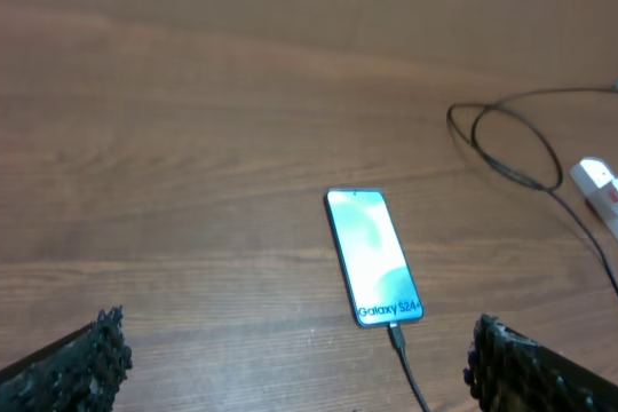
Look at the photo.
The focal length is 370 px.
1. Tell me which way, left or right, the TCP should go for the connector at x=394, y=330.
right
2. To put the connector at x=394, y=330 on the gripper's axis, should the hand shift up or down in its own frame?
down
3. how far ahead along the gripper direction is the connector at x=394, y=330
about 20.3 cm
